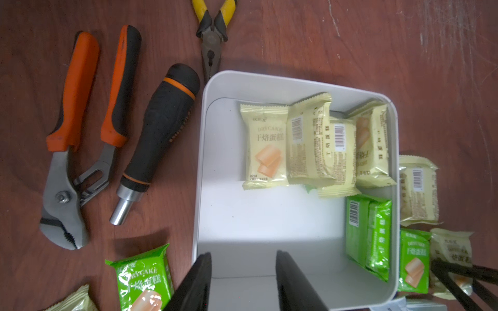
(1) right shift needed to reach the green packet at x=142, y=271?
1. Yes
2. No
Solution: 2
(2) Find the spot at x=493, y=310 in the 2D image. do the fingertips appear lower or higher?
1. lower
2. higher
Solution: 2
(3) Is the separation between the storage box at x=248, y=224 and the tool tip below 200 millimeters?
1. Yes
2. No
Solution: 1
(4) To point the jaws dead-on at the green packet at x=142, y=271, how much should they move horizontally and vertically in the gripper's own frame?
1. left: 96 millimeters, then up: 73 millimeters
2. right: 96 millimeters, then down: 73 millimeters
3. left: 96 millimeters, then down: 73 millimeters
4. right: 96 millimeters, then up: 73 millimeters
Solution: 3
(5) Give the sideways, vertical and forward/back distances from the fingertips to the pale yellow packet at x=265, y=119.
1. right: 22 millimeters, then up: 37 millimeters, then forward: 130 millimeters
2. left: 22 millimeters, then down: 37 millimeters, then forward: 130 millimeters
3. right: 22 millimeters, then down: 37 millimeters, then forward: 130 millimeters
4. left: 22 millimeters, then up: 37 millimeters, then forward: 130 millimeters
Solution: 1
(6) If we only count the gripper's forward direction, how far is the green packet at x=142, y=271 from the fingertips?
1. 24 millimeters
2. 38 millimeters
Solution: 2
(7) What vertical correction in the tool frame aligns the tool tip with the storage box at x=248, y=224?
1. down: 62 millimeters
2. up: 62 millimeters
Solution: 1
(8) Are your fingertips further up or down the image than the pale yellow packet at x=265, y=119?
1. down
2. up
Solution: 1
